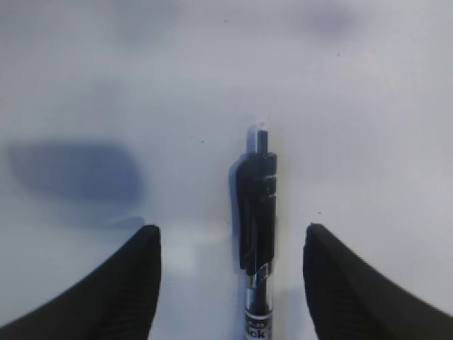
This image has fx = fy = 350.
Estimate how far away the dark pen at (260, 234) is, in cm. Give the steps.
True size ≈ 1.3 cm
Edge pixels: (240, 234), (274, 235)
Apparent size = √((274 − 240)² + (235 − 234)²) = 34 px
Distance = focal length × true size / apparent size = 350 × 1.3 / 34 = 13.4 cm
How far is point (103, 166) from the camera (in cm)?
13.3
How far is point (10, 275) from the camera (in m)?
0.139
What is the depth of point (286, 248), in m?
0.145
